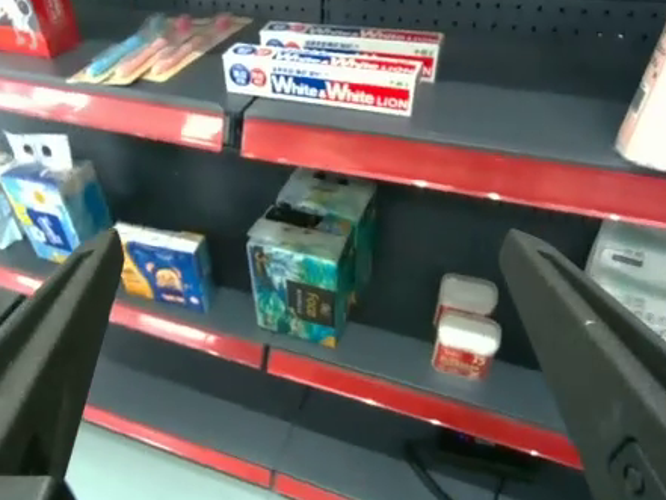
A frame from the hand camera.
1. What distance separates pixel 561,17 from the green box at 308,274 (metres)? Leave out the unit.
0.434
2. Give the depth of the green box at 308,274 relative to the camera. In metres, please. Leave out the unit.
0.671
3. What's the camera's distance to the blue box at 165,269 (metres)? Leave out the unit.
0.744
